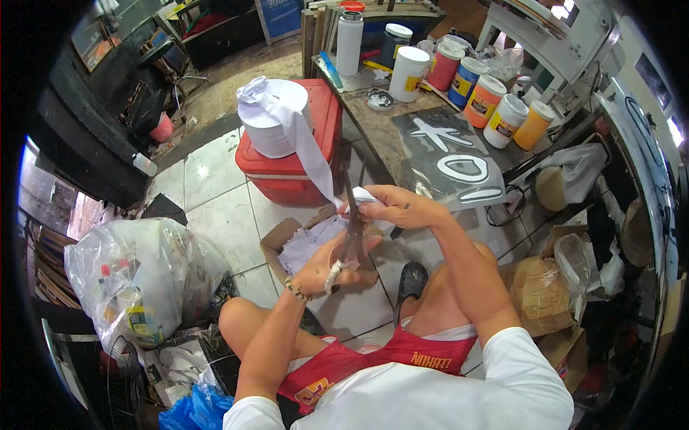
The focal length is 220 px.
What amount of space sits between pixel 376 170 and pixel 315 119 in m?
0.394

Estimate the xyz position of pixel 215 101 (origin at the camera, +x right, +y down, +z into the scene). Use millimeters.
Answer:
(-1031, -834, 1206)

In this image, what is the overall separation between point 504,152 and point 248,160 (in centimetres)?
82.3

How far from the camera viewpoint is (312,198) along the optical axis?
0.785 metres

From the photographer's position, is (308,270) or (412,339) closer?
(308,270)

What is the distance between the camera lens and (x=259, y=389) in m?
0.268

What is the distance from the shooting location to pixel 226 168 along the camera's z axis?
96.7cm

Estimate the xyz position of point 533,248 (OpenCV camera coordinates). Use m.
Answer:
(0.892, 0.163, 0.841)

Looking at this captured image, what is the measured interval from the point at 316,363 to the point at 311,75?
1.347 m

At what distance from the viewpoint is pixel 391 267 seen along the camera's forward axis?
2.711 ft

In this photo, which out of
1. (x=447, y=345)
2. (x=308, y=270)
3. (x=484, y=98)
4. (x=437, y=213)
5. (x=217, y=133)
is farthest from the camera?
(x=217, y=133)

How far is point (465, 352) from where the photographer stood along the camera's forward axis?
39.6 centimetres

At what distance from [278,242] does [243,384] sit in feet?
1.494

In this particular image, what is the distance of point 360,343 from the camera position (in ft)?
2.319

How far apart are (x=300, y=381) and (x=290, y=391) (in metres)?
0.045

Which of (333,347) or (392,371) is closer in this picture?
(392,371)

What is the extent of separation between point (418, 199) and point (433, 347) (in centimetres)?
33.4

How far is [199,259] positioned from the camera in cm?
62.9

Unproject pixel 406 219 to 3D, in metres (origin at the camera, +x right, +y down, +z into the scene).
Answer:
(0.073, 0.006, 0.319)

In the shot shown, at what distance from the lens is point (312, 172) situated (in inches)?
24.22

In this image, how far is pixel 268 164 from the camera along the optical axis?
60.5cm

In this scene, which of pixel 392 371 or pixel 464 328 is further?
pixel 464 328

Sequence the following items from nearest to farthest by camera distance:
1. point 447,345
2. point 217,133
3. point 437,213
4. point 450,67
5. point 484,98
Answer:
point 437,213 < point 447,345 < point 484,98 < point 450,67 < point 217,133
